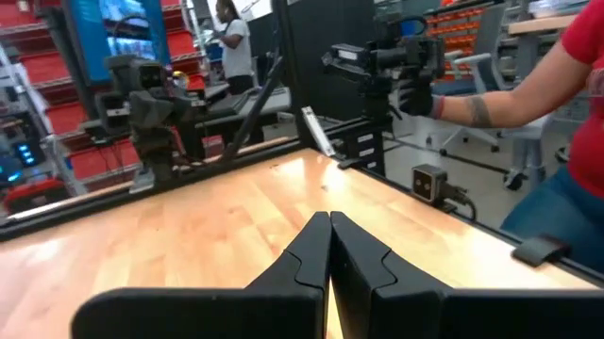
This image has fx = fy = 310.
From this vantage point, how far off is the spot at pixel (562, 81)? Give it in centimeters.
Measured from the camera, the spot at pixel (562, 81) is 59.5 centimetres away.
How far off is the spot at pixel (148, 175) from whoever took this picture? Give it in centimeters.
Judging by eye, the spot at pixel (148, 175) is 76.0 centimetres from the camera.
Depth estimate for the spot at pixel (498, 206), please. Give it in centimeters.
The spot at pixel (498, 206) is at a depth of 189.4 centimetres.
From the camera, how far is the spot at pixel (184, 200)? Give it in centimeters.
The spot at pixel (184, 200) is at a depth of 63.7 centimetres.
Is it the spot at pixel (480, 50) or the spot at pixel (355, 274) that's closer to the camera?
Out of the spot at pixel (480, 50) and the spot at pixel (355, 274), closest to the camera is the spot at pixel (355, 274).
